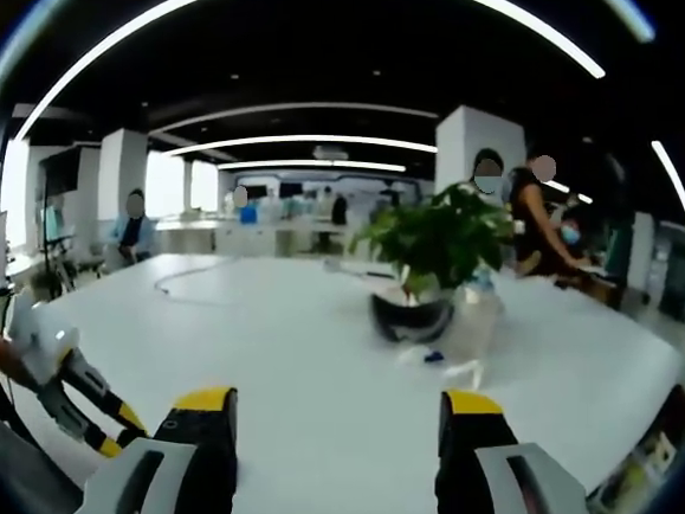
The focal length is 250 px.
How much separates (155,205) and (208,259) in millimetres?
4446

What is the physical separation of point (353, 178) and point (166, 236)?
3.994 meters

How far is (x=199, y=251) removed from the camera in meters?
3.270

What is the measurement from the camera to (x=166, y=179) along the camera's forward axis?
4245mm

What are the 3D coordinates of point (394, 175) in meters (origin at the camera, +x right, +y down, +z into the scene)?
(1.174, -1.834, 5.345)

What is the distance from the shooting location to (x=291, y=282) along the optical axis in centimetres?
82.3

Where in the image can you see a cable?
(174, 276)

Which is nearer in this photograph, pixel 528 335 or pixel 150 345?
pixel 150 345

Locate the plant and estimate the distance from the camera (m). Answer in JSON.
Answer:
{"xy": [440, 244], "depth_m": 0.470}

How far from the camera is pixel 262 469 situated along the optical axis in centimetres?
18.3

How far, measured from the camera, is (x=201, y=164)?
16.339 ft

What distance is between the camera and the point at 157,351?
1.158 feet

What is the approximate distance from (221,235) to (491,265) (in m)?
2.915

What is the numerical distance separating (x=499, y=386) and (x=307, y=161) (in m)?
5.621

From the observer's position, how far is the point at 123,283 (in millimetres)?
663

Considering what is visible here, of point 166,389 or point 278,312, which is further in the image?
point 278,312

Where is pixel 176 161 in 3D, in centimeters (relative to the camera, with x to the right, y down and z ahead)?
(-377.0, -225.8, 451.9)

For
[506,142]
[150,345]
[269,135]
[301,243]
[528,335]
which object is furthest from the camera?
[269,135]

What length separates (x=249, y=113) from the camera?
3.593 meters
